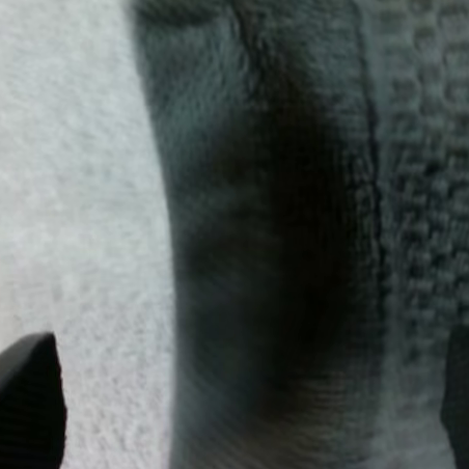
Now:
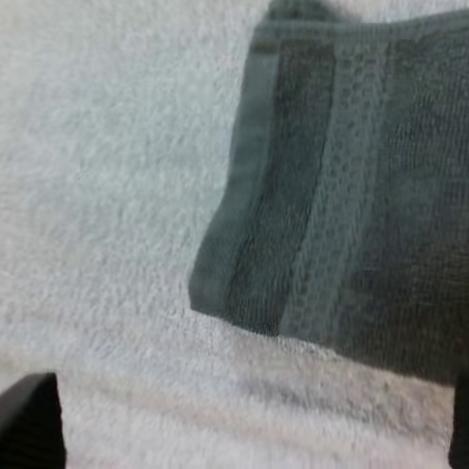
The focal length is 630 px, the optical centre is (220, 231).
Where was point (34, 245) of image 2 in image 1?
out of view
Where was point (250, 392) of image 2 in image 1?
out of view
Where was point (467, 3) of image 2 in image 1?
out of view
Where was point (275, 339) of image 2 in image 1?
out of view
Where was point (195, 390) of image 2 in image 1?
out of view
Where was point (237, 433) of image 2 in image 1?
out of view
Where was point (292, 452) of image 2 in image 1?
out of view
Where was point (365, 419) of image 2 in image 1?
out of view
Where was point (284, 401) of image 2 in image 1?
out of view
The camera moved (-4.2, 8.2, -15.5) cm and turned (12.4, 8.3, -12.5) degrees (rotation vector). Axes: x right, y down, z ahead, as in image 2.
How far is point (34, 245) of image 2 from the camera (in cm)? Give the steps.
Match in image 1: out of view, so can't triangulate
Estimated depth ≈ 37.3 cm
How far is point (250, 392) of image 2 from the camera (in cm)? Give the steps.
Match in image 1: out of view, so can't triangulate
Estimated depth ≈ 30.4 cm
